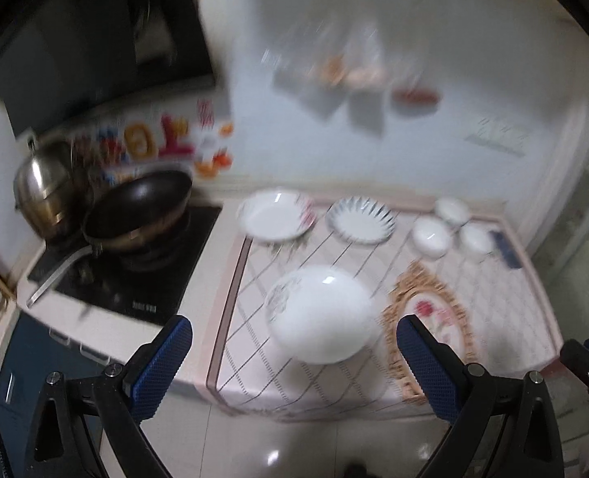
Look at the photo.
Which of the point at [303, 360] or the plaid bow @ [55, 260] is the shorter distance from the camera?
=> no plaid bow in view
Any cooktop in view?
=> yep
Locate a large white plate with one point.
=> [321, 313]
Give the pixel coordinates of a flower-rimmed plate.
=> [275, 220]
